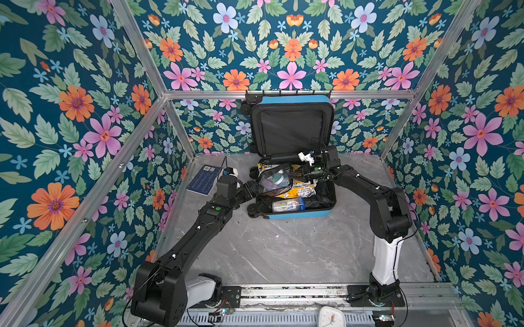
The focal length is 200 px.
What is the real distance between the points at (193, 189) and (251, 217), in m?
0.36
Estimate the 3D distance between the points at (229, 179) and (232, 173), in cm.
10.9
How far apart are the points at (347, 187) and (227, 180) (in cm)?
40.5
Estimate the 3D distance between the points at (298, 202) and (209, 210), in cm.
44.5
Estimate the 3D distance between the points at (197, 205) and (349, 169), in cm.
74.3
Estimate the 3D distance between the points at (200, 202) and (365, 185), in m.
0.78
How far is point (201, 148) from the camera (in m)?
1.23
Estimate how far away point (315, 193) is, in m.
0.98
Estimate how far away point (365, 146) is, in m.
1.22
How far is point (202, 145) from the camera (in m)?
1.22
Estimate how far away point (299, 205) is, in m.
0.91
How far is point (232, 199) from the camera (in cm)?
68.6
